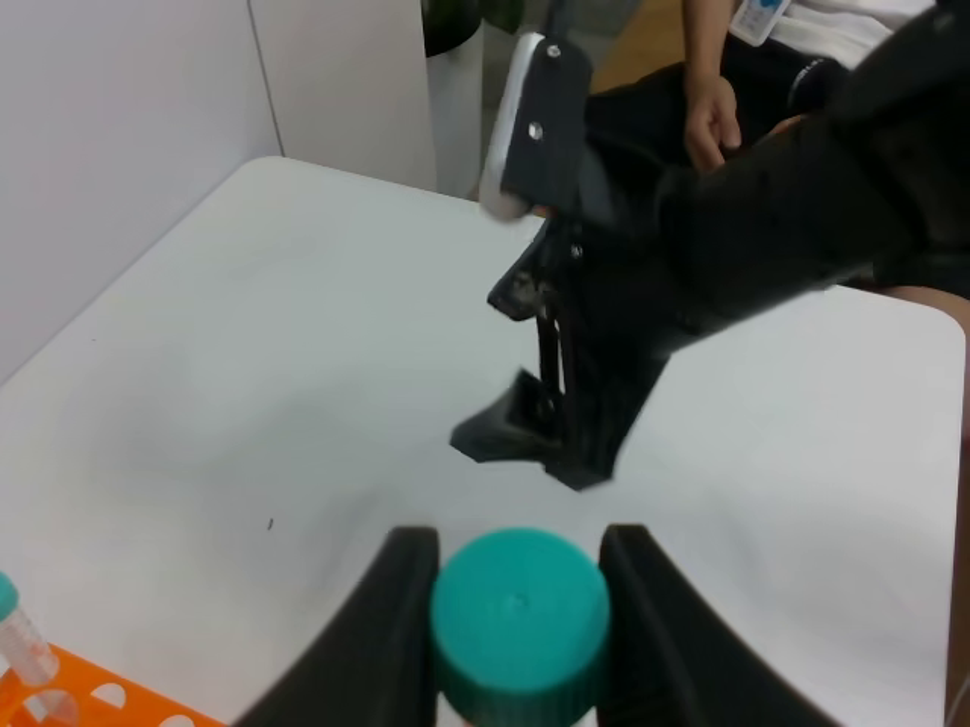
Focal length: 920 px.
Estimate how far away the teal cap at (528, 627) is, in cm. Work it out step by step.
True size ≈ 1.9 cm
Endpoints: (431, 627), (610, 627)
Apparent size = 610 - 431 = 179 px
Depth = focal length · true size / apparent size = 920 · 1.9 / 179 = 9.8 cm
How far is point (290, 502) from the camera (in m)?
0.527
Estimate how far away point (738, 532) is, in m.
0.516
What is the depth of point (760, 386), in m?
0.600
